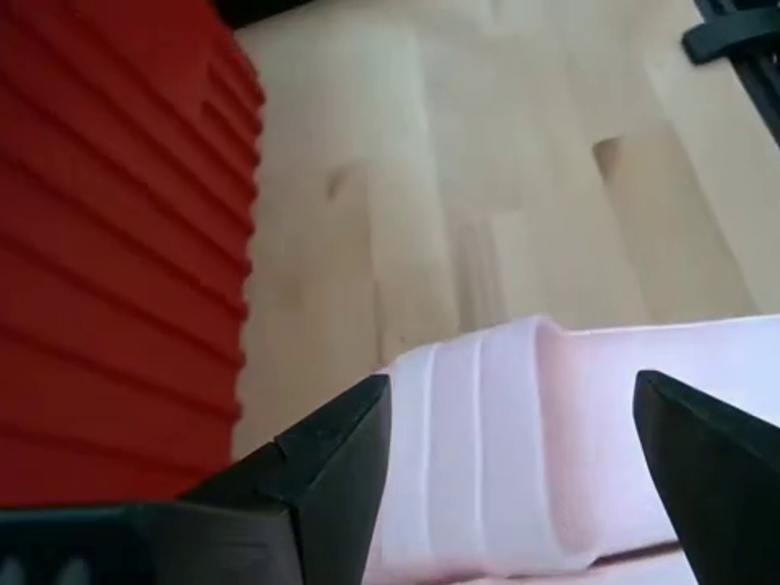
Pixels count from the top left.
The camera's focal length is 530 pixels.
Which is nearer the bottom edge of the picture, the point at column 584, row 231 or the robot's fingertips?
the robot's fingertips
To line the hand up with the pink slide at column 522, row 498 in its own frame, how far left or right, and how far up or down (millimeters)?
11 to the right, then 77 down
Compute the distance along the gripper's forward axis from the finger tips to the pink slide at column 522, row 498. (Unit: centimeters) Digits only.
5.7
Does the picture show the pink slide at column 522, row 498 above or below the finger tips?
below
